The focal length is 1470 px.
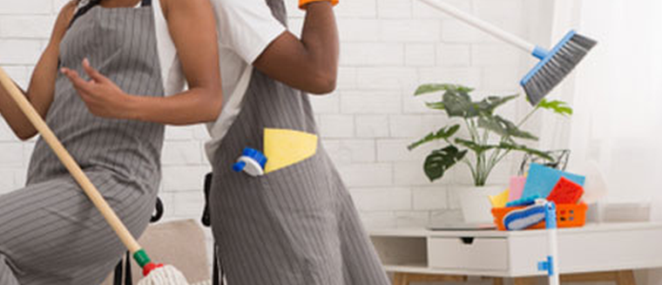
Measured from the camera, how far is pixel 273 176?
2777 millimetres

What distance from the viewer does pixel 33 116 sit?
2532 millimetres

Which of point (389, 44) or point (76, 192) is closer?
point (76, 192)

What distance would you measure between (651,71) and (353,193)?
100 centimetres

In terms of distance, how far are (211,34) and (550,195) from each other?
1571mm

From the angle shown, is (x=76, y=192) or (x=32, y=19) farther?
(x=32, y=19)

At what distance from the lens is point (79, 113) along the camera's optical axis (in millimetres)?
2562

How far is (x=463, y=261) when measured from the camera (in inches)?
157

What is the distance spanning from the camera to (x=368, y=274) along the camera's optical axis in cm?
291

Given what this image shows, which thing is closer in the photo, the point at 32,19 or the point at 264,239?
the point at 264,239

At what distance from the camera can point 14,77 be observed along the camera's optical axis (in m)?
4.21

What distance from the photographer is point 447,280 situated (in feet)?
15.6

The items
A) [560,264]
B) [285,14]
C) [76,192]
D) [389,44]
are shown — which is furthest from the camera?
[389,44]

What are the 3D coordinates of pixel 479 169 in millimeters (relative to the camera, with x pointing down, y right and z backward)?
(81, 439, -4443)

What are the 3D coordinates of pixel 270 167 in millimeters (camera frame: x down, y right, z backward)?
(48, -114, -2775)

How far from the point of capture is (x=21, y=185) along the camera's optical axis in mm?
4215

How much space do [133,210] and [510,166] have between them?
2458mm

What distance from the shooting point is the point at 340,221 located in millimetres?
2919

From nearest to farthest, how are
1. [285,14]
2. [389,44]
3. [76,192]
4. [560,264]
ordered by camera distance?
1. [76,192]
2. [285,14]
3. [560,264]
4. [389,44]

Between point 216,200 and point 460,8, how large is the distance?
2136mm

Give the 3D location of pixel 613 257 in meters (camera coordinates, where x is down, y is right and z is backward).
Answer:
(0.30, 0.73, -3.89)

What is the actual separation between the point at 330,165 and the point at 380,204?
5.85 feet

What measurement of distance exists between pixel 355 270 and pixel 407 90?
1.92m
